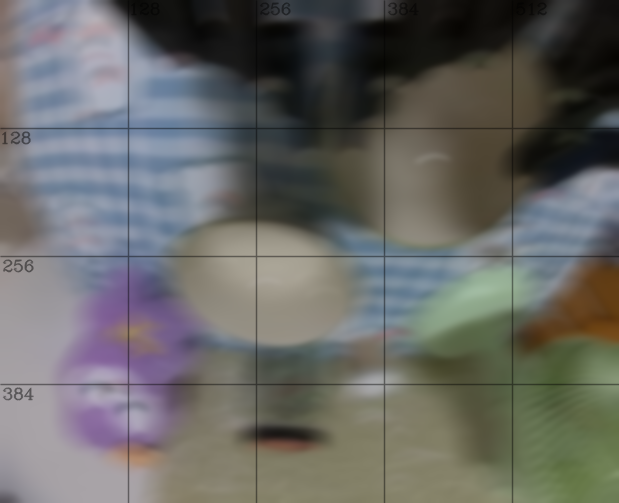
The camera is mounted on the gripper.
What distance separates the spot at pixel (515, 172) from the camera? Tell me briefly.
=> Roughly 12.6 centimetres from the viewpoint.
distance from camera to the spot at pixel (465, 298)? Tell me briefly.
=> I'd say 27.3 centimetres.
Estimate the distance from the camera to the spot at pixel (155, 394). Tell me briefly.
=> 23.2 centimetres, roughly.
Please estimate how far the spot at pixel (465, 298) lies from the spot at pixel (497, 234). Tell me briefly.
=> Best guess: 7.8 centimetres.
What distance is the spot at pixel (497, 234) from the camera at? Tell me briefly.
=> About 23.3 centimetres from the camera.
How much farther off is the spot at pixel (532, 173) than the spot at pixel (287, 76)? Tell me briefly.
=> It's 4.2 centimetres farther away.
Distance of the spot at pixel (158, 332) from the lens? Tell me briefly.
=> It's roughly 24.9 centimetres from the lens.
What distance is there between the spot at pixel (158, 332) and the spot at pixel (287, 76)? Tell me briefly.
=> About 26.3 centimetres.
